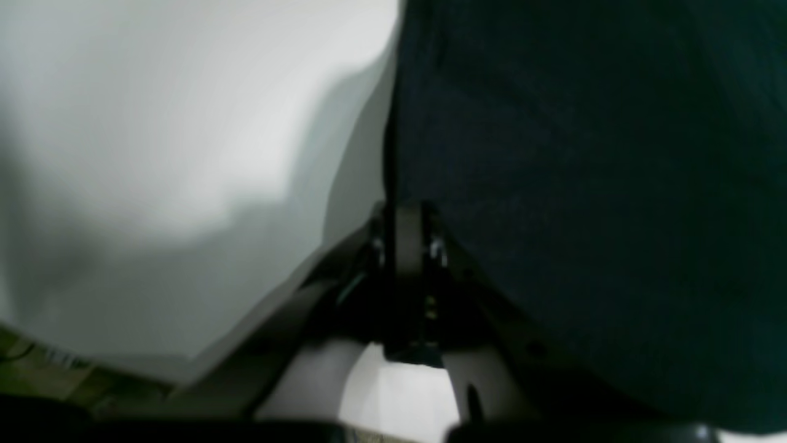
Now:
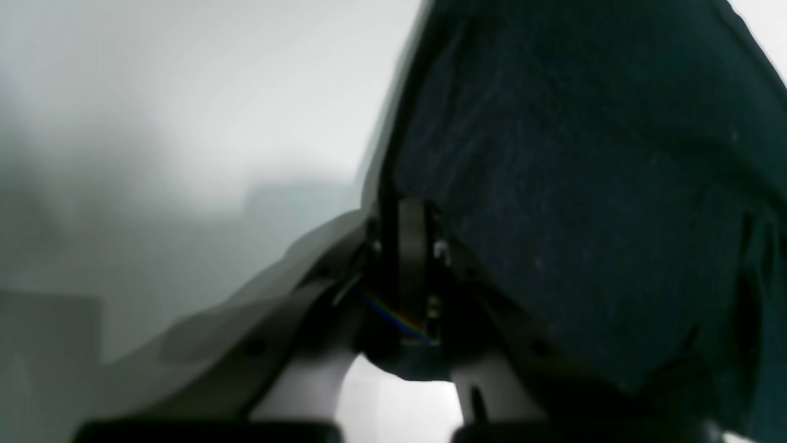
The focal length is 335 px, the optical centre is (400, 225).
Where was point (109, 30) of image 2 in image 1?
out of view
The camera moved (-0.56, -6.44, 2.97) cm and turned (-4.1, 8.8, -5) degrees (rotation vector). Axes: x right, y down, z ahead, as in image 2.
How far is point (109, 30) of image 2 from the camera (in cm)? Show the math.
In image 1: out of view, so can't triangulate
Estimated depth ~ 10.0 cm
